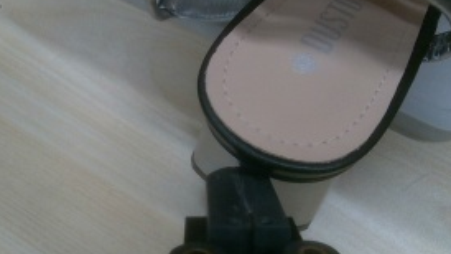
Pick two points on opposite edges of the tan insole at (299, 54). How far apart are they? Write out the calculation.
True size: about 5.0 cm
Opposite edges: (240, 24), (390, 100)
Size in pixels = sqrt((390 - 240)^2 + (100 - 24)^2) = 168 px
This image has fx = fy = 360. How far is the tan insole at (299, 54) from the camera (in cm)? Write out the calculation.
Distance = focal length * true size / size in pixels = 360 * 5.0 / 168 = 10.7 cm
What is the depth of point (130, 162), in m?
0.17
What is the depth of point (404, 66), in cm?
10.2
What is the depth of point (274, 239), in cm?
7.8
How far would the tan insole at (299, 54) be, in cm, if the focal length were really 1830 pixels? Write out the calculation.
Distance = focal length * true size / size in pixels = 1830 * 5.0 / 168 = 54.5 cm
